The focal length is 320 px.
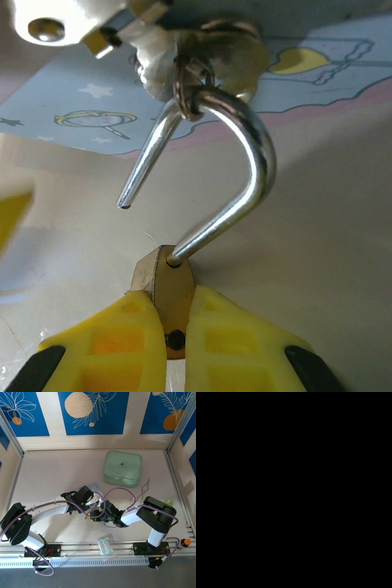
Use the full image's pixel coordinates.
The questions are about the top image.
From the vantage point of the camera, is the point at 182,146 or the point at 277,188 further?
the point at 182,146

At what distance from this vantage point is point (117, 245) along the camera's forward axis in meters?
0.13

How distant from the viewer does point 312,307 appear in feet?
0.26

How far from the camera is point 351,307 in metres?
0.07

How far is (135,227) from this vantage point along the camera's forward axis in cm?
12.7

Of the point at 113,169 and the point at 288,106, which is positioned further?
the point at 113,169

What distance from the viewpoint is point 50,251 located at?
0.18m

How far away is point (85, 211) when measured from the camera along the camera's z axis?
0.15 m

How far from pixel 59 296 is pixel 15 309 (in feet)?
0.22

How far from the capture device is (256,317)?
7.7 cm

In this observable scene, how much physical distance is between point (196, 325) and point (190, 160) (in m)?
0.06

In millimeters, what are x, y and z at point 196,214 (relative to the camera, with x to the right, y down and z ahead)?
(0, 6, 107)

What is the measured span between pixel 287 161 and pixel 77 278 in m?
0.12

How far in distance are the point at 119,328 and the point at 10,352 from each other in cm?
19.0

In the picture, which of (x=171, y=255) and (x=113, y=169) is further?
(x=113, y=169)

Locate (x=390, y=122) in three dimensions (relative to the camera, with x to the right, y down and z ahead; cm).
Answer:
(4.2, -1.6, 7.2)

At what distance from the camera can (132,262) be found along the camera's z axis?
0.13 metres
